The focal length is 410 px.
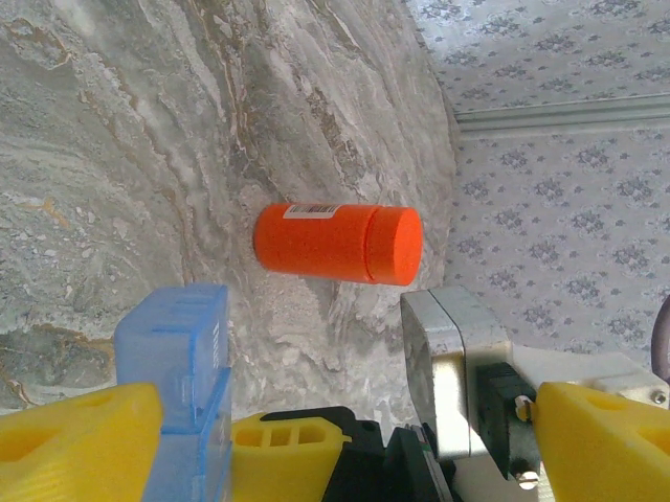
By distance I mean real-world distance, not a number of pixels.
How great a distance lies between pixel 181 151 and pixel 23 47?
0.275 ft

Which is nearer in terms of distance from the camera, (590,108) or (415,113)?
(415,113)

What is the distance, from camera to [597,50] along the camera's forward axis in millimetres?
569

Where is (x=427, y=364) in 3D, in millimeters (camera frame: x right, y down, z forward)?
(24, 31, 114)

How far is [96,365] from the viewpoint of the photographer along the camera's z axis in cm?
20.2

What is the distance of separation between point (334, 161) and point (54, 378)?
10.89 inches

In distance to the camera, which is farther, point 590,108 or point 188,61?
point 590,108

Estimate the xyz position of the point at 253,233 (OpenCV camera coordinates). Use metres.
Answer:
(-0.062, -0.013, 0.296)

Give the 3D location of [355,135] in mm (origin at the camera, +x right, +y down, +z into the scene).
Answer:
(16, -119, 419)

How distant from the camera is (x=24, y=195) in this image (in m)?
0.170

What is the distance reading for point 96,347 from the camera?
20.2 cm

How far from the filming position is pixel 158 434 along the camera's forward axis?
9.2cm

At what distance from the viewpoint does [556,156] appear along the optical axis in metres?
0.741

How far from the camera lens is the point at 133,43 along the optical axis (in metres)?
0.206

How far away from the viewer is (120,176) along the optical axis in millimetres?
206

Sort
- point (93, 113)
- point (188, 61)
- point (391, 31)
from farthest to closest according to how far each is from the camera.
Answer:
point (391, 31) > point (188, 61) > point (93, 113)

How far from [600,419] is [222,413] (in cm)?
9.9

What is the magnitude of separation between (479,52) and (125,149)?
0.566 m

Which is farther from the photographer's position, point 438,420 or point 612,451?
point 438,420

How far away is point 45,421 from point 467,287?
77.2cm

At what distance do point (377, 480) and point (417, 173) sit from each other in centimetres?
49.0

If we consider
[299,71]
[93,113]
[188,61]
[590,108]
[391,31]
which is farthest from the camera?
[590,108]

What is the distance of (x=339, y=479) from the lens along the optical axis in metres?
0.147
